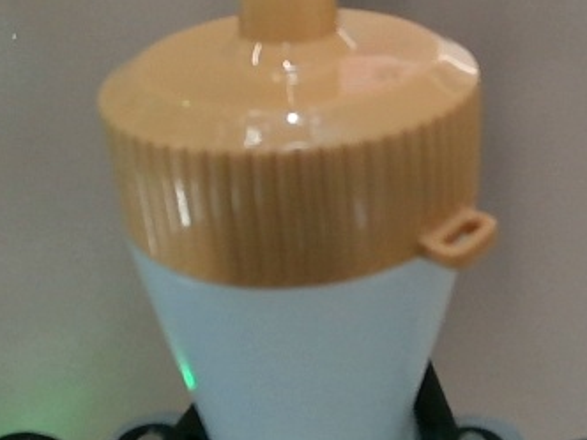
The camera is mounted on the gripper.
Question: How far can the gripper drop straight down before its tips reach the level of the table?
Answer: Roughly 16 centimeters.

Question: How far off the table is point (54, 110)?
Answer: Roughly 0 centimeters.

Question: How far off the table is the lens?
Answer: Roughly 29 centimeters.

